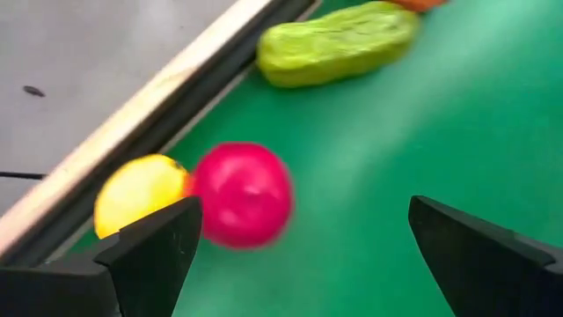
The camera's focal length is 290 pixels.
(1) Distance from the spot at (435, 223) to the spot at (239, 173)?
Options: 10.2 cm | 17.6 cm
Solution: 10.2 cm
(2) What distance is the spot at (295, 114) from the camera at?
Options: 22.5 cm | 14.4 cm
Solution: 22.5 cm
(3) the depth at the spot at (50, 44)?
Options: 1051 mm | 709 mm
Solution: 1051 mm
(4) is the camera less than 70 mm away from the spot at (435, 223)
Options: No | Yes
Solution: No
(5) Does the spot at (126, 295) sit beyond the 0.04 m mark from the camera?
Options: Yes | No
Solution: Yes
